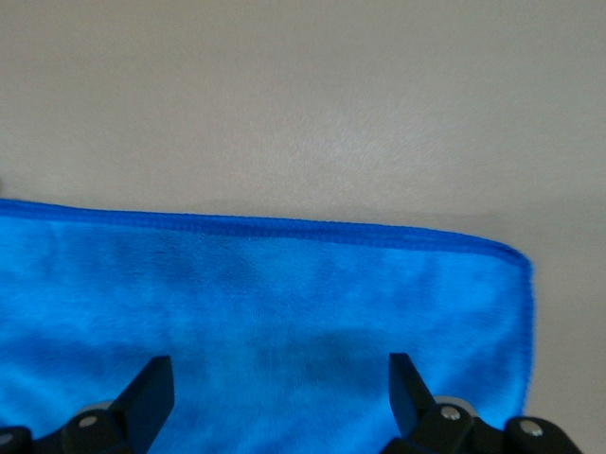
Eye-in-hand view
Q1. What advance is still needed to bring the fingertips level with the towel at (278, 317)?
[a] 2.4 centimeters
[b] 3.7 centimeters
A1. [a] 2.4 centimeters

